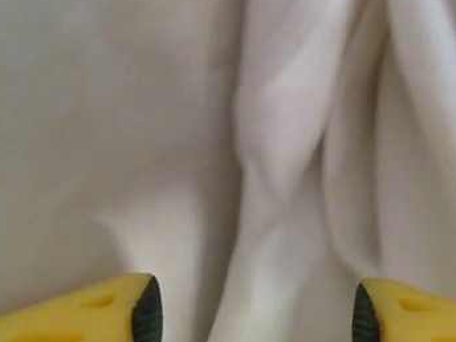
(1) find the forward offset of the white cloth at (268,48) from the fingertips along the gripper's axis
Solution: Approx. 3.9 cm.
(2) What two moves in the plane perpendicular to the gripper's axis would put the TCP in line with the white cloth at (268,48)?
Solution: Right 0.2 cm, up 3.5 cm.
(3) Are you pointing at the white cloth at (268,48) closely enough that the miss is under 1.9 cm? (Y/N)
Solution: N.
